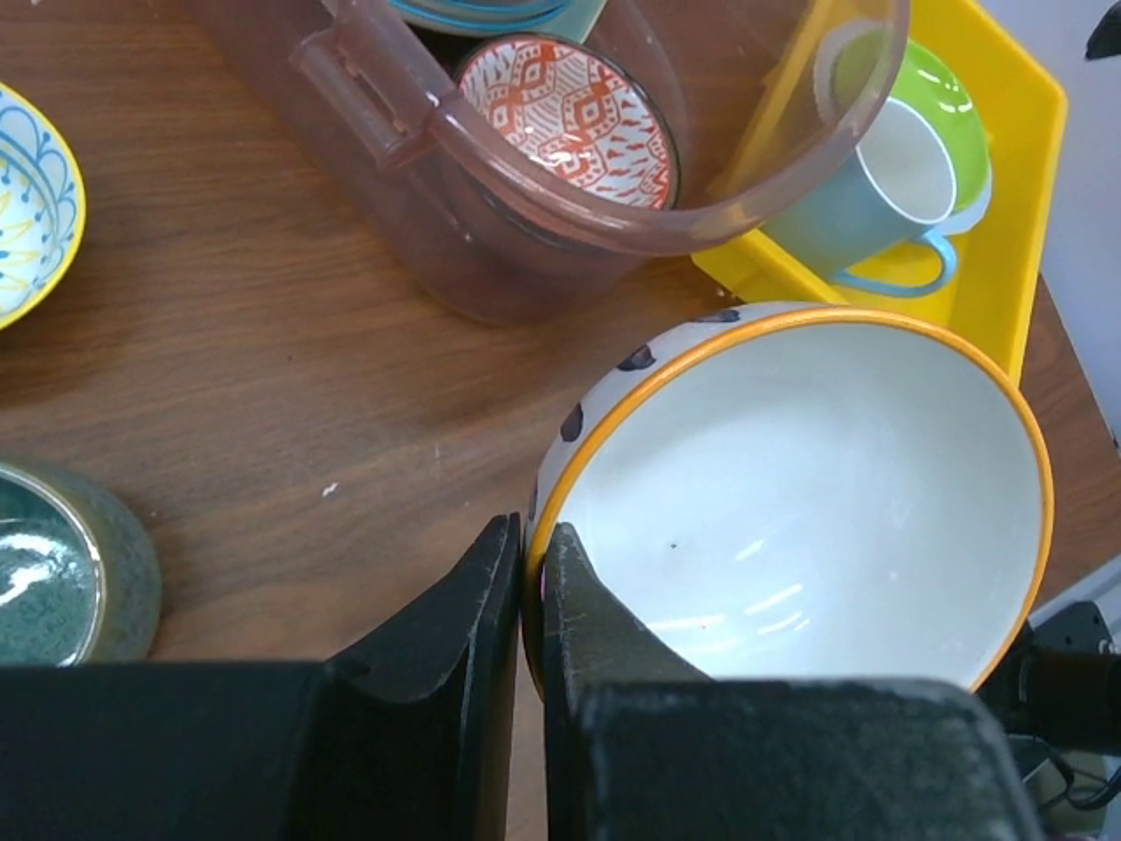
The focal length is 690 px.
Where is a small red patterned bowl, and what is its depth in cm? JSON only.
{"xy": [557, 100], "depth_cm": 38.2}
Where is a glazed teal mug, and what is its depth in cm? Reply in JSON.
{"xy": [888, 197], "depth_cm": 39.2}
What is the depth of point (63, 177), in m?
0.264
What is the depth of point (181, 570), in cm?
29.1
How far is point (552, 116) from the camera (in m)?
0.387
